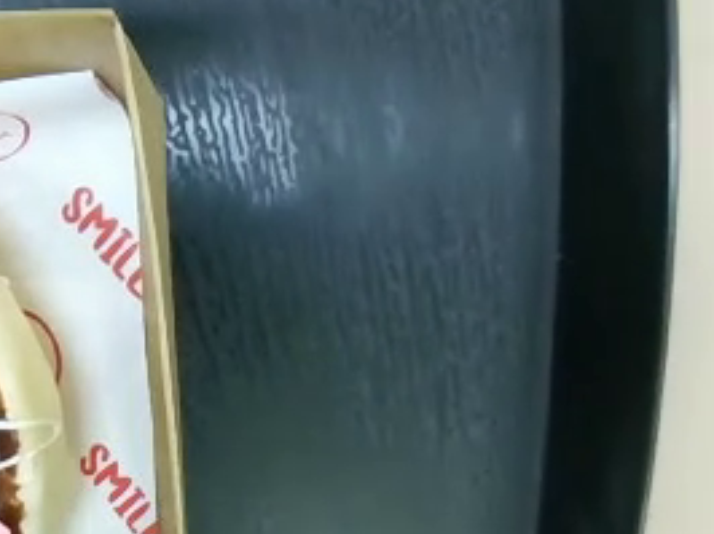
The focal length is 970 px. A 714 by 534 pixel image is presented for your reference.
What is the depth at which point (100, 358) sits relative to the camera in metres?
0.146

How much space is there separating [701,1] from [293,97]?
0.115 metres

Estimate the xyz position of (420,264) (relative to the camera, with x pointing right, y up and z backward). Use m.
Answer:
(0.015, 0.001, -0.235)

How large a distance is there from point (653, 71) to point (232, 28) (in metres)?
0.097

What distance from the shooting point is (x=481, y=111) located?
0.232 meters

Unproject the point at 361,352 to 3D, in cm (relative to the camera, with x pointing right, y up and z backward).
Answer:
(0.1, -2.1, -23.6)

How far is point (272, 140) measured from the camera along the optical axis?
222 millimetres

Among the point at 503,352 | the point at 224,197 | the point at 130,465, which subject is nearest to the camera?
the point at 130,465

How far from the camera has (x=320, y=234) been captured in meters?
0.228

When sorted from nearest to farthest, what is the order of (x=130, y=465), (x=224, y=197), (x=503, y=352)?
(x=130, y=465), (x=224, y=197), (x=503, y=352)

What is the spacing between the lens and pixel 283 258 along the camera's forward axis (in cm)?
22.8

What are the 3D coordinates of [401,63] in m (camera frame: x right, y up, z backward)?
(0.011, 0.048, -0.226)

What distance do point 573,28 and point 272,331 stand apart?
10.4cm

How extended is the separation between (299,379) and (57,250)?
100mm

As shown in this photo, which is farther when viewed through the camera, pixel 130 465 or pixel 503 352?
pixel 503 352

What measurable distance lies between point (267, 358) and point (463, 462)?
0.195 feet

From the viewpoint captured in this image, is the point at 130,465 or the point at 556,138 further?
the point at 556,138

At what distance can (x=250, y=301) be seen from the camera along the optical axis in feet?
0.746

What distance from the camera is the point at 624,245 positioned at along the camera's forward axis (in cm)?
23.0

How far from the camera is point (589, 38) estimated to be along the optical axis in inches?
9.04

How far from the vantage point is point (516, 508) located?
25.4 centimetres

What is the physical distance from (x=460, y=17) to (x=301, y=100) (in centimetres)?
4.3
